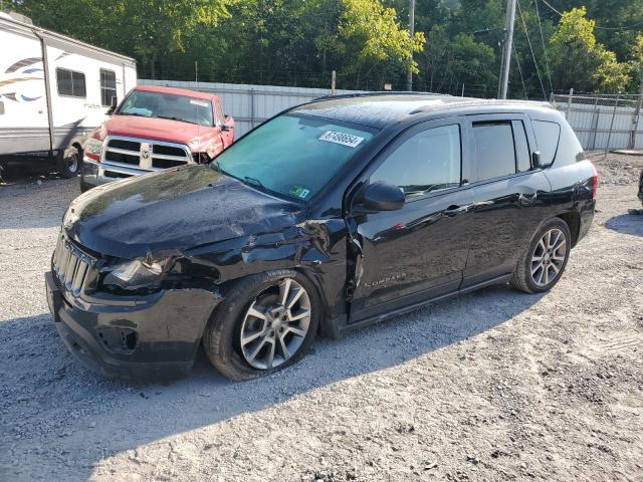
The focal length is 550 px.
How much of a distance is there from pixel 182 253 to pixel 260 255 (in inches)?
18.4

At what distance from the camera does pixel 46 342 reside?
151 inches

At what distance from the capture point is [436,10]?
140 feet

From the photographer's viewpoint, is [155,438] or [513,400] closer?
[155,438]

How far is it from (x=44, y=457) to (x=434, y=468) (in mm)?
1950

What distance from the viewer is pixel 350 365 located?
12.4 feet

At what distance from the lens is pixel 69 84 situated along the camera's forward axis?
1102cm

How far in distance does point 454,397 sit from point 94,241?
2.39 metres

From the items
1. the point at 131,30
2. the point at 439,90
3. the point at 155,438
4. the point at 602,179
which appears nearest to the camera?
the point at 155,438

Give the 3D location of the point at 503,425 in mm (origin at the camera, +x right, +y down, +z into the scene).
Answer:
(1062, 1074, 3197)

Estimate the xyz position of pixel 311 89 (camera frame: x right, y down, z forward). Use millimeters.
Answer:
(-364, -5770, 20953)

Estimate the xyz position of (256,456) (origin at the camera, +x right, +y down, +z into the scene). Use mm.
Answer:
(-332, 1104, 2812)

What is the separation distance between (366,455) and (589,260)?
187 inches

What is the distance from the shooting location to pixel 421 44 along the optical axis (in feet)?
107

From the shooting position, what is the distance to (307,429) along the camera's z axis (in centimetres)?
306

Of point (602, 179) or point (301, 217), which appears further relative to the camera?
point (602, 179)

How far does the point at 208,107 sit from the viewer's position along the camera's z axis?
31.0ft

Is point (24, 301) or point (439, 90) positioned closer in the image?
point (24, 301)

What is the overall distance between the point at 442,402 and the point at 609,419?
100 centimetres

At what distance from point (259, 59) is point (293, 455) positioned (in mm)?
31241

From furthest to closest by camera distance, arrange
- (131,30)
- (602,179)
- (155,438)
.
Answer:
(131,30), (602,179), (155,438)

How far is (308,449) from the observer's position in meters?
2.89

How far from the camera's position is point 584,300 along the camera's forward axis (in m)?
5.21
